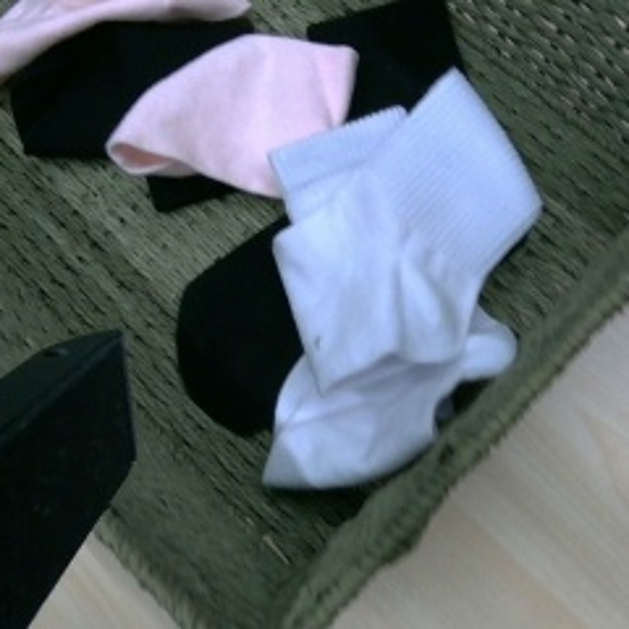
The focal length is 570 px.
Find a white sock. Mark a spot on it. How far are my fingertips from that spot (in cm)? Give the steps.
Where the fingertips would meet: at (403, 347), depth ≈ 11.2 cm
White sock: at (389, 258), depth ≈ 25.5 cm
Ahead = object depth − fingertip depth = 25.5 − 11.2 = 14.3 cm
Right of the fingertips ≈ 0.5 cm
Down from the fingertips ≈ -3.1 cm
Distance = √(ahead² + right² + down²) = √(14.3² + 0.5² + (-3.1)²) = 14.6 cm
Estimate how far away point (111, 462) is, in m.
0.083
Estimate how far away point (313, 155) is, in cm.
26.1
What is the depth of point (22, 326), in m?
0.224
